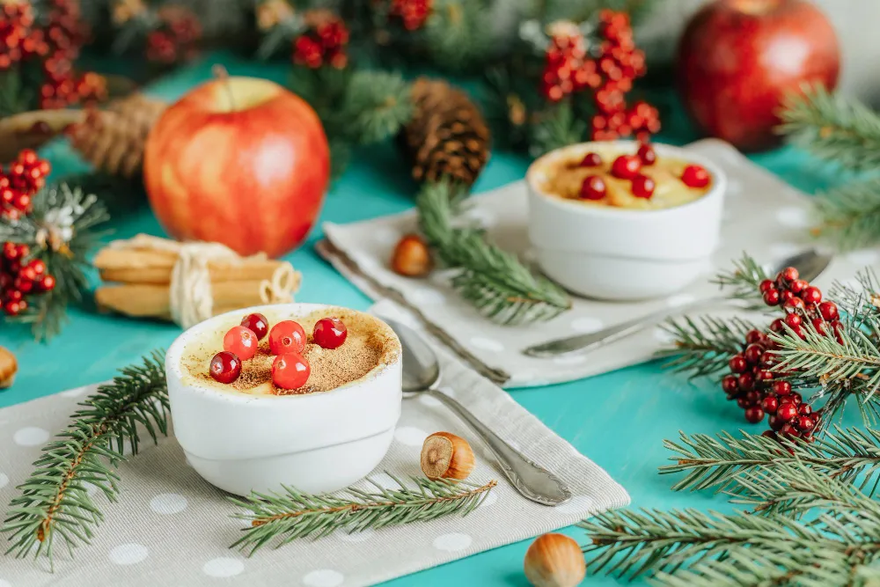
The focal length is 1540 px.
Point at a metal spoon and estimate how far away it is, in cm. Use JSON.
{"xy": [641, 323], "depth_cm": 67.9}
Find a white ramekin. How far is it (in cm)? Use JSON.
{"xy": [283, 425], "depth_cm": 53.8}
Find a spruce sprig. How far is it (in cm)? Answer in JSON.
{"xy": [351, 509], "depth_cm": 54.5}
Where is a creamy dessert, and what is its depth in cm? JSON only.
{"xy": [289, 352], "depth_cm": 56.3}
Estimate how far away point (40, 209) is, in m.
0.700
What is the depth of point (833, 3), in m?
0.873
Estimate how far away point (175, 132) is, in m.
0.727
